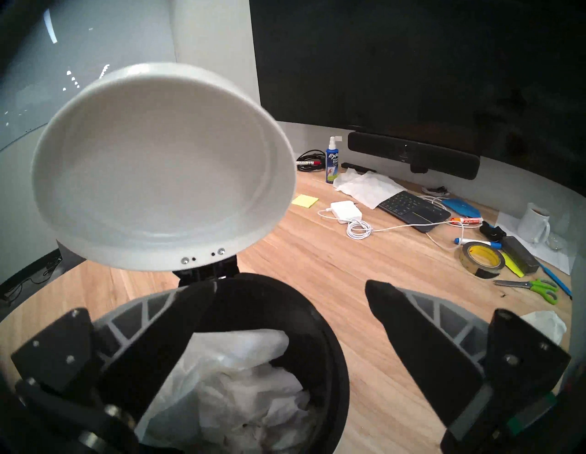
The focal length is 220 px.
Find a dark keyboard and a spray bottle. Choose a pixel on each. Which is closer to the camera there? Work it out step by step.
Dark keyboard: at (412, 209), depth ≈ 68.5 cm
Spray bottle: at (332, 160), depth ≈ 88.2 cm
Depths: 68.5 < 88.2
Closer to the camera: dark keyboard
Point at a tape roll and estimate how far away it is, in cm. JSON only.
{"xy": [481, 258], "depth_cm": 48.5}
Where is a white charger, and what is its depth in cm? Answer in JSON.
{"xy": [346, 211], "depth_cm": 69.8}
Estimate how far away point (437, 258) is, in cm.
52.4
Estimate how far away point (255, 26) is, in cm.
92.5
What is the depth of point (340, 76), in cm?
77.5
